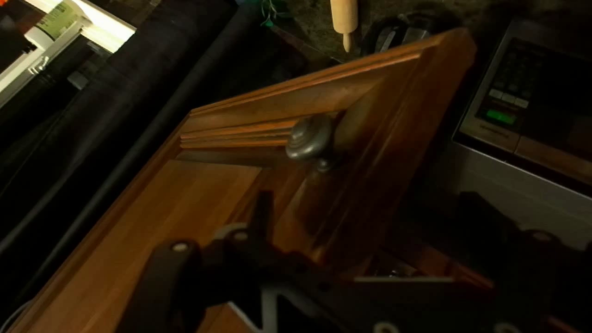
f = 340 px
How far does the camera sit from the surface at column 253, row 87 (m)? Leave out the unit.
1.003
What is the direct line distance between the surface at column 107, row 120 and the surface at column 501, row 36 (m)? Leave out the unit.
0.931
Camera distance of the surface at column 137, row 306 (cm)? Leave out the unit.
8.4
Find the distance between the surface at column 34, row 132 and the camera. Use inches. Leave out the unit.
44.4
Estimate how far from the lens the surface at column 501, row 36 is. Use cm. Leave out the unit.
64.7
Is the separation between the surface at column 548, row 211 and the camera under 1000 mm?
Yes
